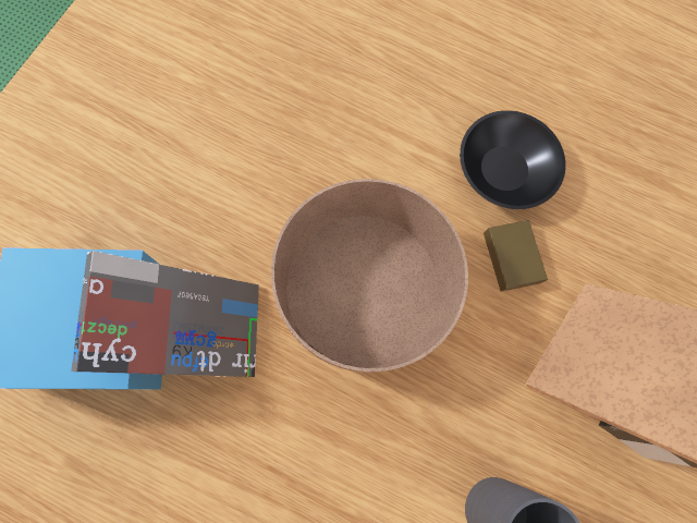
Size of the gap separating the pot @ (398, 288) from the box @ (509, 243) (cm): 5.2
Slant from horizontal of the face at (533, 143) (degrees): 40
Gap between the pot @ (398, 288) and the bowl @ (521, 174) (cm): 6.0
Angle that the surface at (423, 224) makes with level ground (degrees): 85
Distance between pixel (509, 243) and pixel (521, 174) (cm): 7.7
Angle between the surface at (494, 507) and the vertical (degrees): 1
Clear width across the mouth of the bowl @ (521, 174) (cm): 9.3
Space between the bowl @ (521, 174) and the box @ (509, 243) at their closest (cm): 1.3
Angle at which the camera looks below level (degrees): 75
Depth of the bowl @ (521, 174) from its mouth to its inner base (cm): 2.1
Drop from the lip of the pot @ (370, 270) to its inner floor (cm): 6.7
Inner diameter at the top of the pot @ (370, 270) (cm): 14.6
